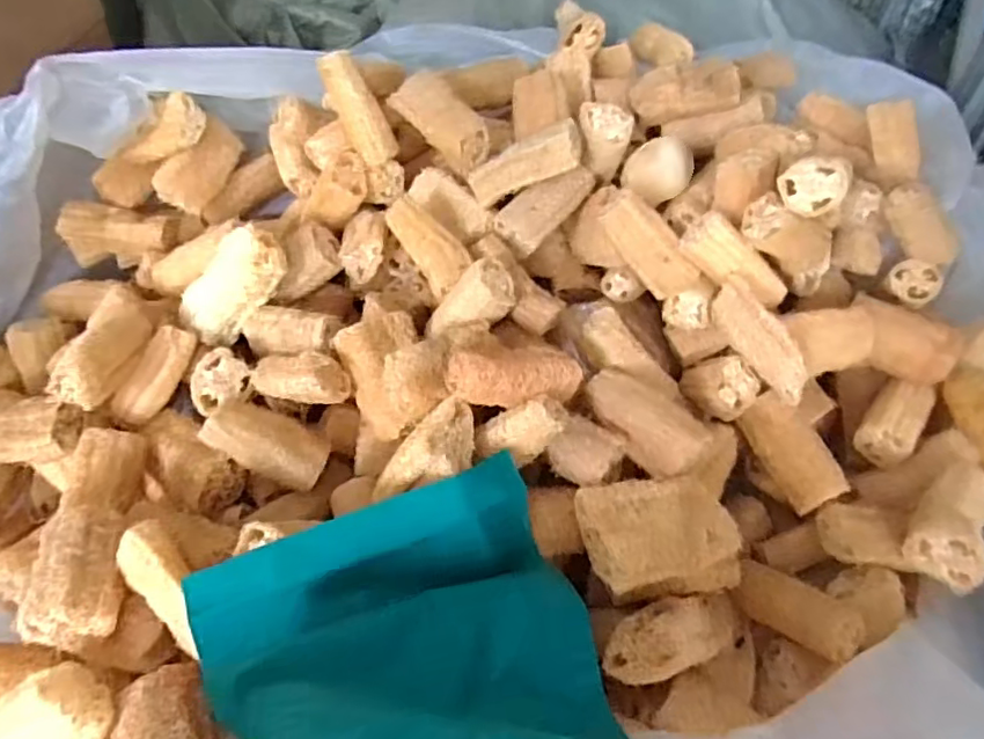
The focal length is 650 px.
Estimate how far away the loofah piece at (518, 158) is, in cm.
68.8
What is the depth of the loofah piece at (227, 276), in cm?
69.1
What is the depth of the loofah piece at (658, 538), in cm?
55.4
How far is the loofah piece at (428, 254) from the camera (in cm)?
67.4
